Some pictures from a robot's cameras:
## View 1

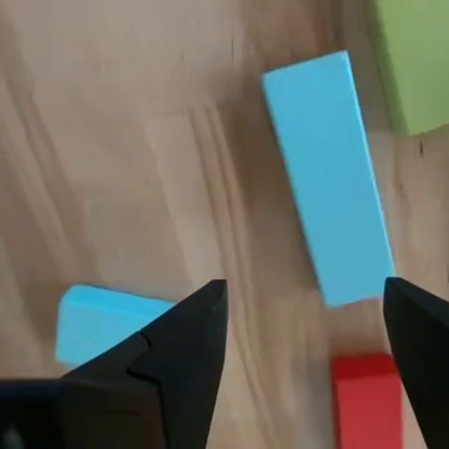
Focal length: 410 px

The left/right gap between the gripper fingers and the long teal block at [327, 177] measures 0.9 centimetres to the right.
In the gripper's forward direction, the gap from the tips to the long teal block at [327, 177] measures 4.4 centimetres.
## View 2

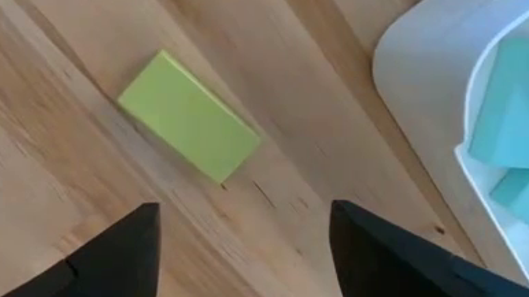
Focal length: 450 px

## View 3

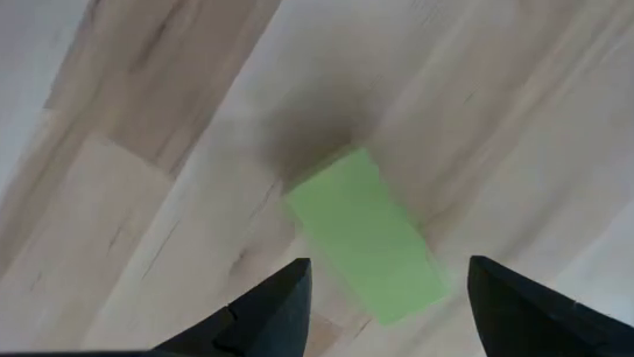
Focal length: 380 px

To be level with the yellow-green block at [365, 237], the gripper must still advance 1.6 centimetres.
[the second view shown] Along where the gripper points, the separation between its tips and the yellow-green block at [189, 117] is 9.2 centimetres.
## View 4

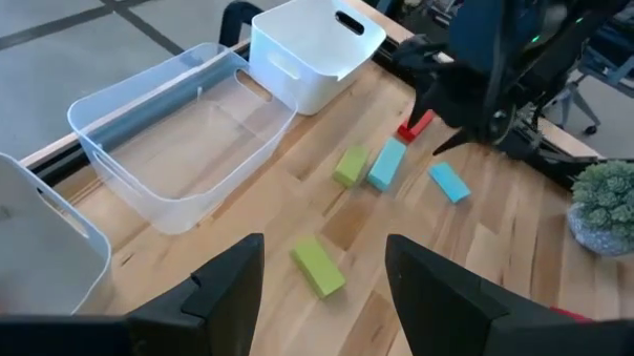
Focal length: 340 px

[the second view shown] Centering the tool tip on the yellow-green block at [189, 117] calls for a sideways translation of 1.9 centimetres to the left.
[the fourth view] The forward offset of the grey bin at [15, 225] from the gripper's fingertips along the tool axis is 16.8 centimetres.
